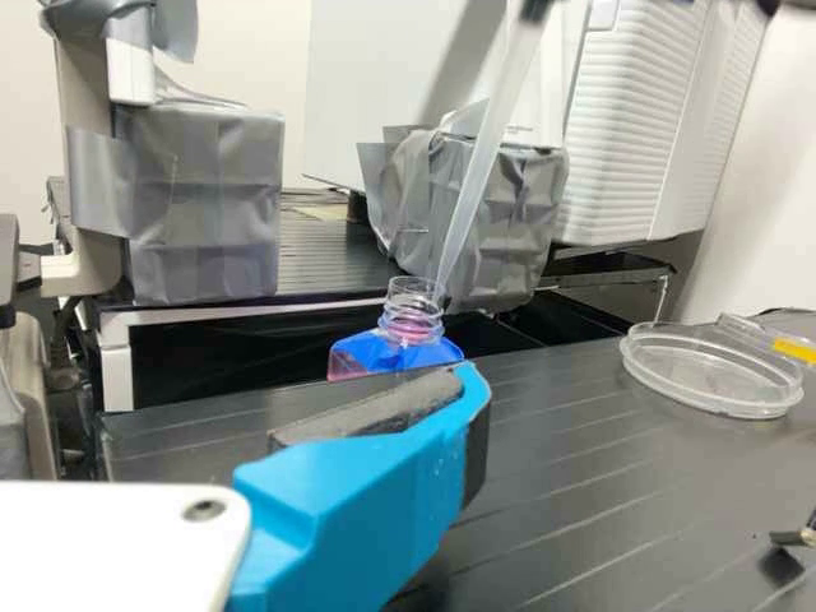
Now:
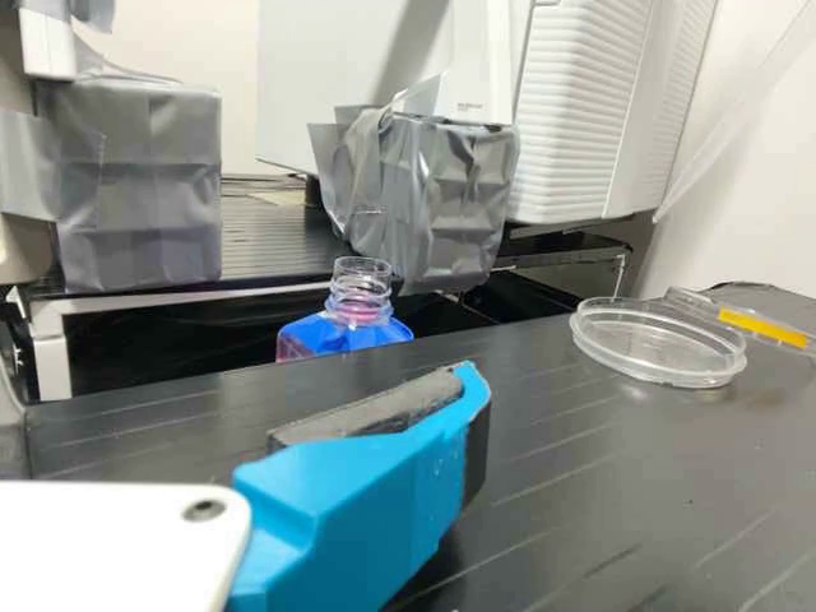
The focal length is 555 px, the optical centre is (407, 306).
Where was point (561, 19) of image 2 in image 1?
[613, 45]
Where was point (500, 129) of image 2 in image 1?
[550, 152]
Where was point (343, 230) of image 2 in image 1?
[388, 247]
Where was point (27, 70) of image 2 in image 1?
[111, 97]
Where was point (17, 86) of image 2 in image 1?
[97, 108]
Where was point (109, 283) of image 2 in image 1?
[173, 297]
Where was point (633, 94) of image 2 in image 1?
[681, 118]
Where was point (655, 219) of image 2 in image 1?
[699, 240]
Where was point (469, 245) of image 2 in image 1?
[515, 265]
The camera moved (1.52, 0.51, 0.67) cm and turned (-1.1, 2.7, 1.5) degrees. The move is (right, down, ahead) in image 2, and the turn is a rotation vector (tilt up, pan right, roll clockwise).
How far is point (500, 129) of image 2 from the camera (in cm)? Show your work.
Match in image 1: (550, 152)
Lens distortion: small
With the camera's turn undone = (550, 152) rotated by (1.1, -2.7, -1.5) degrees = (519, 139)
Disparity in x = 519 - 500 = 19 px
Pixels from centre = 519 - 407 = 112 px
Depth = (focal length * move right - pixels from centre * move ahead) / disparity = (555 * 1.52 - 112 * 0.67) / 19 = (843.6 - 75.04) / 19 = 768.56 / 19 = 40.5 cm
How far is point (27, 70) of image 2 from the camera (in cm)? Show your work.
Match in image 1: (111, 97)
Lens distortion: small
With the camera's turn undone = (111, 97) rotated by (1.1, -2.7, -1.5) degrees = (68, 87)
Disparity in x = 68 - 27 = 41 px
Pixels from centre = 68 - 407 = -339 px
Depth = (focal length * move right - pixels from centre * move ahead) / disparity = (555 * 1.52 - (-339) * 0.67) / 41 = (843.6 - (-227.13)) / 41 = 1070.73 / 41 = 26.1 cm
